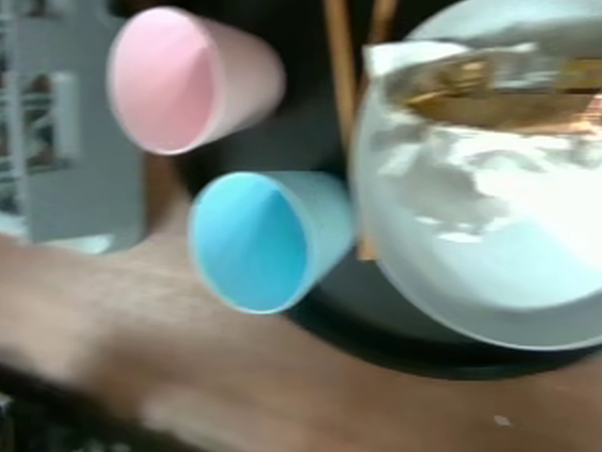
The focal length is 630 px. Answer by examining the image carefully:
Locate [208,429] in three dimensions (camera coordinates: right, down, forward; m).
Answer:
(-0.072, 0.160, 0.495)

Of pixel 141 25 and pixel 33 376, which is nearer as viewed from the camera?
pixel 141 25

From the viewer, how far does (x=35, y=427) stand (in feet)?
1.820

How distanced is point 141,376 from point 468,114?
351 millimetres

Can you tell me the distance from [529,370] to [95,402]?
381 mm

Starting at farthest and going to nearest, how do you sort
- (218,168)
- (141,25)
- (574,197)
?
(218,168), (141,25), (574,197)

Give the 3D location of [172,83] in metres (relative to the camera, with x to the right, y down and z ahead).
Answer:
(-0.075, -0.083, 0.360)

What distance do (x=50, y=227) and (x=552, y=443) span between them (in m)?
0.338

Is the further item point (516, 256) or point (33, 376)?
point (33, 376)

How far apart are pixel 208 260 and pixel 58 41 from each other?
0.577 ft

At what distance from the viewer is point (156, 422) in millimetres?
523

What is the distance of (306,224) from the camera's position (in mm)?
331

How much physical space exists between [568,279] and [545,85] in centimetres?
10.8

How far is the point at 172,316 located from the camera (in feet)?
1.607

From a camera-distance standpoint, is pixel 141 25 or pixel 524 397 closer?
pixel 141 25

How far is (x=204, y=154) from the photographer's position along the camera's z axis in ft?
1.437

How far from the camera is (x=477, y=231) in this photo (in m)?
0.353

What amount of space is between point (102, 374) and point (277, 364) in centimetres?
18.4

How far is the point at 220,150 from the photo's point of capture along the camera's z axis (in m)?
0.431

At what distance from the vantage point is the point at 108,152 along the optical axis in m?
0.442

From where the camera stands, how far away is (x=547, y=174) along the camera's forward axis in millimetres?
300

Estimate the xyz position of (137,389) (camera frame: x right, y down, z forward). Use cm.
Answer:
(-13.6, 13.6, 52.6)

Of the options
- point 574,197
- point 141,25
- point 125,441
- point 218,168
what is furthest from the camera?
point 125,441
